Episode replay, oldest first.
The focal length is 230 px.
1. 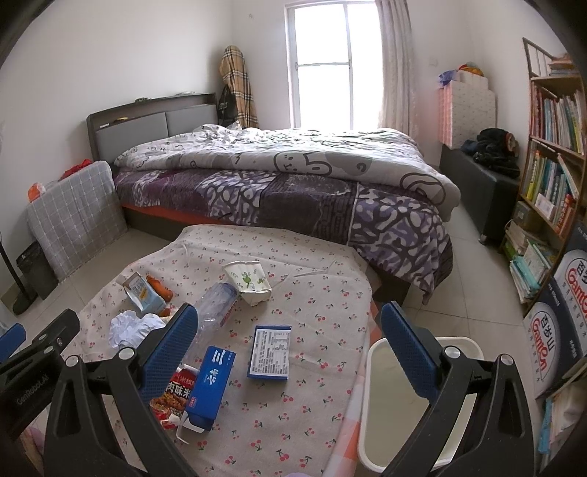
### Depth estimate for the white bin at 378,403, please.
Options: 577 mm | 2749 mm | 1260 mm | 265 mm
265 mm

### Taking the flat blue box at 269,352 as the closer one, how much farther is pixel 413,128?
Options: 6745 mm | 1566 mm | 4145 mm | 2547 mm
1566 mm

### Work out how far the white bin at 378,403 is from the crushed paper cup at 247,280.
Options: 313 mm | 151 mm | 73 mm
313 mm

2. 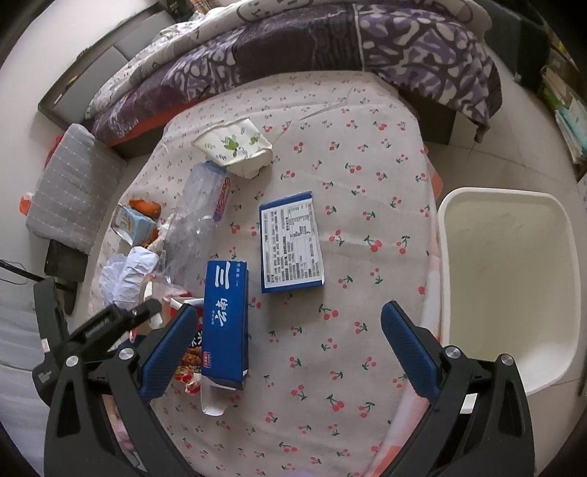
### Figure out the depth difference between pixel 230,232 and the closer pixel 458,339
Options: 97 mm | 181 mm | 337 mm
97 mm

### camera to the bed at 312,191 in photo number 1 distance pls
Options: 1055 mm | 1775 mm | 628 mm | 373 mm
628 mm

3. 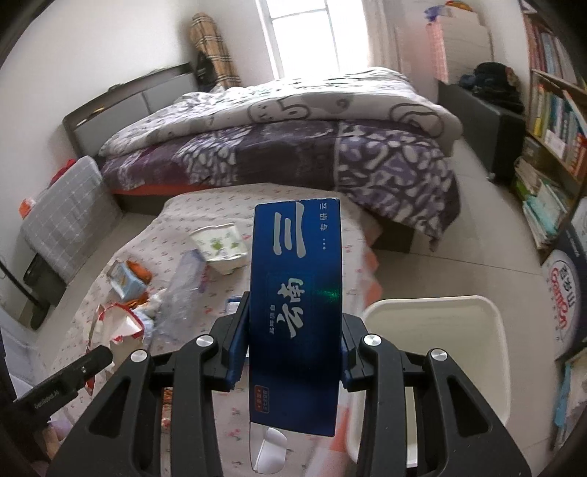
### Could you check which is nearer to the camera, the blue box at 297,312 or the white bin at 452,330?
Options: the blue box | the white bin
the blue box

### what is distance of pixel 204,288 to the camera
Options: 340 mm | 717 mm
340 mm

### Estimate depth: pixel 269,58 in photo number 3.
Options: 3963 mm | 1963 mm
1963 mm

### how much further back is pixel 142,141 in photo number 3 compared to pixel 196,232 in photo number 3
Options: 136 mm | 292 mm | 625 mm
625 mm

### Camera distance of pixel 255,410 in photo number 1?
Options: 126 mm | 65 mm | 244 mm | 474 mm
244 mm

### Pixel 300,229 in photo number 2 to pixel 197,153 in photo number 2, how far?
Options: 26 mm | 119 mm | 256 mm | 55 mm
256 mm

